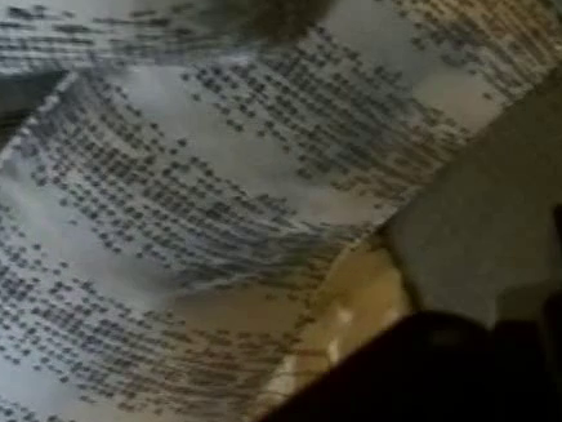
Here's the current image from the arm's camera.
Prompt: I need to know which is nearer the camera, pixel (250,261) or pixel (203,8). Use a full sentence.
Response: Of pixel (250,261) and pixel (203,8), the lower depth value goes to pixel (203,8).

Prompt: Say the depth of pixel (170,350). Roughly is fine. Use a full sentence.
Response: From the viewpoint of this photo, pixel (170,350) is 766 mm away.

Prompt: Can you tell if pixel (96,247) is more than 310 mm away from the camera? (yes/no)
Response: yes

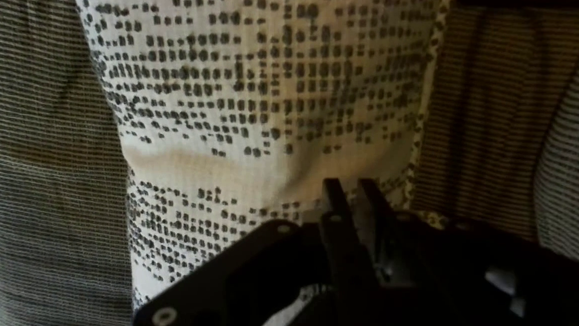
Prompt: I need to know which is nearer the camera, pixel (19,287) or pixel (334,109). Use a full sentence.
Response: Of pixel (19,287) and pixel (334,109), the lower depth value goes to pixel (334,109).

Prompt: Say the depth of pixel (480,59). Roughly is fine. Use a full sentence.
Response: From the viewpoint of this photo, pixel (480,59) is 304 mm away.

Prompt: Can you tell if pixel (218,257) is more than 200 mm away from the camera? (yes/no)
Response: no

